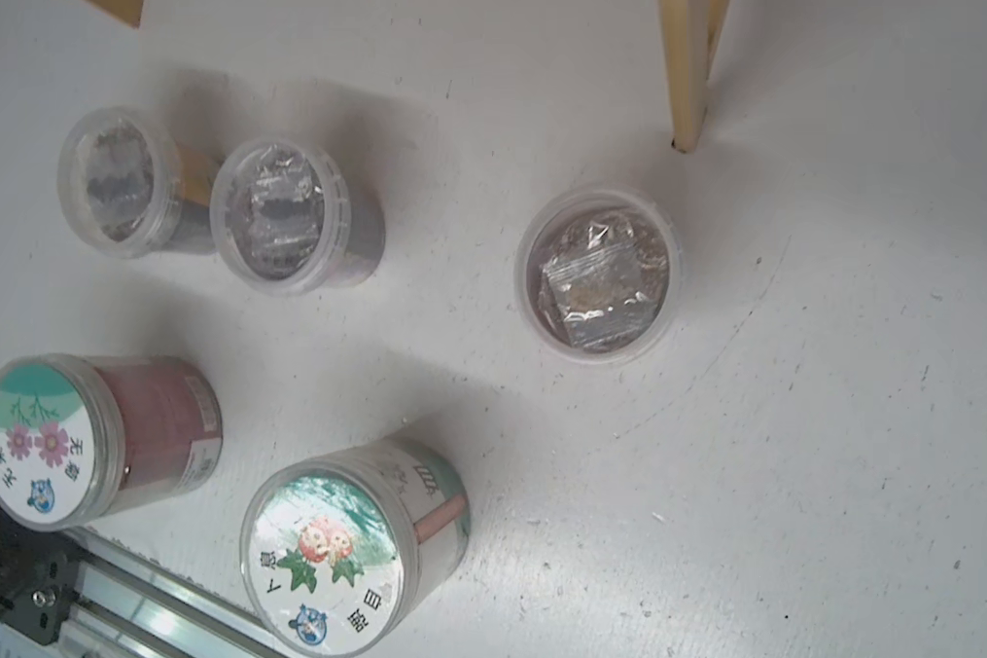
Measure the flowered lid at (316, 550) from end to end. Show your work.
Real size ~ 7.5 cm
Edge pixels: (292, 479), (353, 653)
Apparent size = sqrt((353 - 292)**2 + (653 - 479)**2) = 184 px
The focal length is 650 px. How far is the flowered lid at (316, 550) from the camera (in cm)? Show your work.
Distance = focal length * real size / apparent size = 650 * 7.5 / 184 = 26.5 cm
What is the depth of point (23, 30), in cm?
41.6
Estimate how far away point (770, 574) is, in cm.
30.7
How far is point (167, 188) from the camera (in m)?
0.319
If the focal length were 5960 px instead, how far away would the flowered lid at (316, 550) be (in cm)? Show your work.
Distance = focal length * real size / apparent size = 5960 * 7.5 / 184 = 242.9 cm
